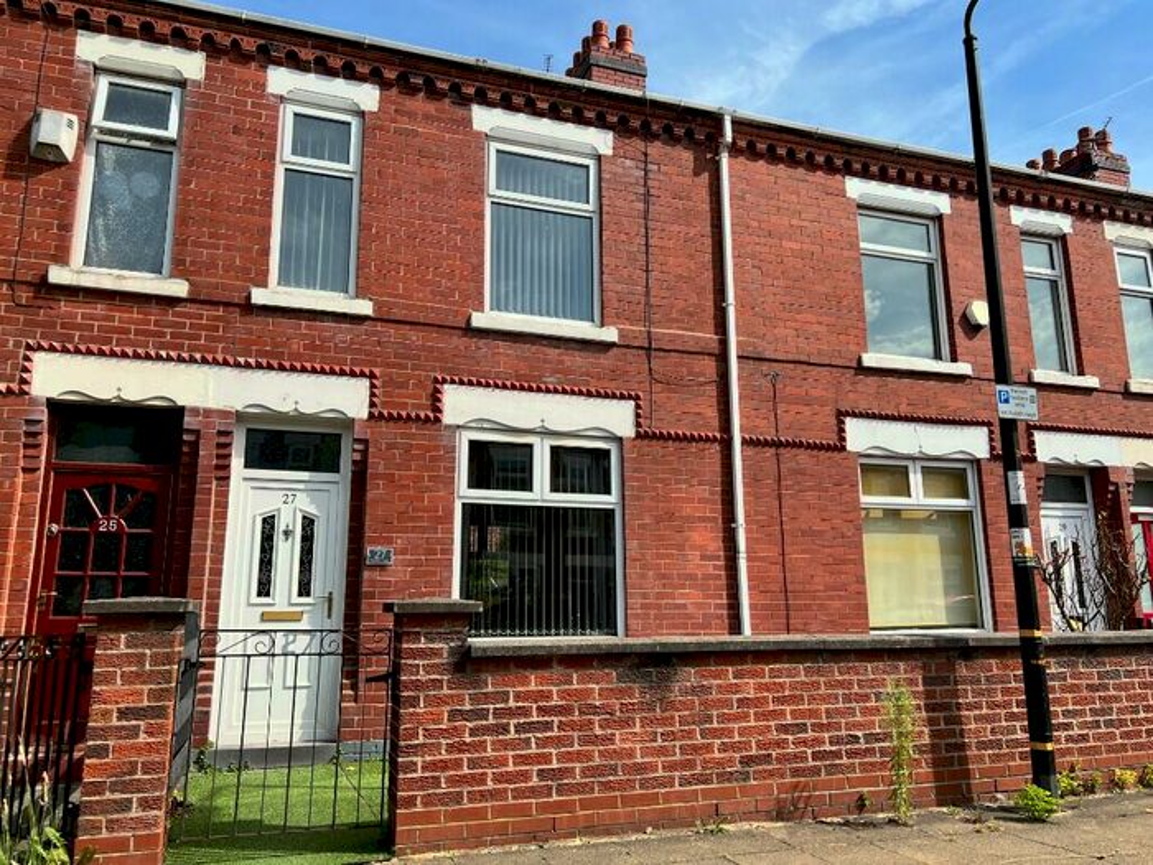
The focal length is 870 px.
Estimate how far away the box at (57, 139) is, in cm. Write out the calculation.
Edges: (54, 110), (54, 163)
Real size ~ 40.0 cm
Apparent size = 163 - 110 = 53 px
Distance = focal length * real size / apparent size = 870 * 40.0 / 53 = 656.6 cm
